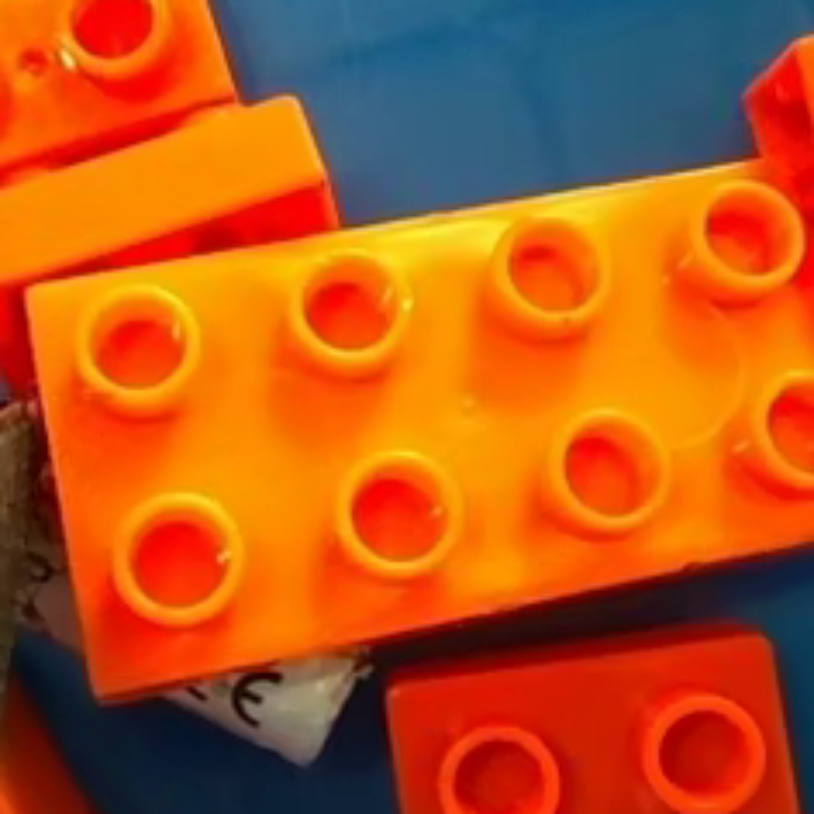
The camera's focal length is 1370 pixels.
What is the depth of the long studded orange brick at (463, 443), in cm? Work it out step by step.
Physical size ≈ 2.9 cm
Edges: (413, 223), (501, 610)
Apparent size = √((501 − 413)² + (610 − 223)²) = 397 px
Distance from the camera = focal length × physical size ÷ apparent size = 1370 × 2.9 ÷ 397 = 10.0 cm
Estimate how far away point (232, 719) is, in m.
0.107
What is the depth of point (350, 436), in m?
0.098
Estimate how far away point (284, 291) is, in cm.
9.9
